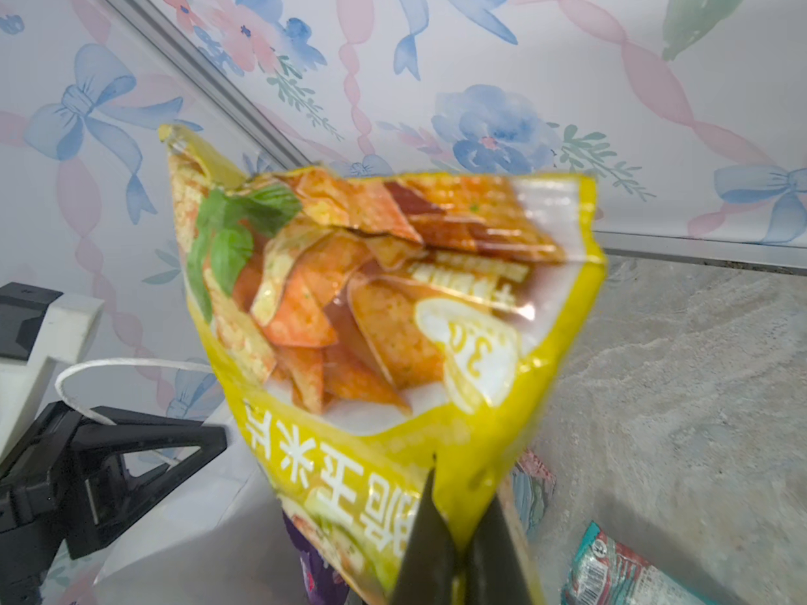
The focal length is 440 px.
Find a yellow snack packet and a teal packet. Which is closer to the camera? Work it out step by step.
Yellow snack packet: pixel (389, 304), depth ≈ 8.5 cm
Teal packet: pixel (619, 596), depth ≈ 33.2 cm
Depths: 8.5 < 33.2
Closer to the camera: yellow snack packet
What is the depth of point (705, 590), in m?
0.333
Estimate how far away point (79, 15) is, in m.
0.529
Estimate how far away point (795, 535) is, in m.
0.324
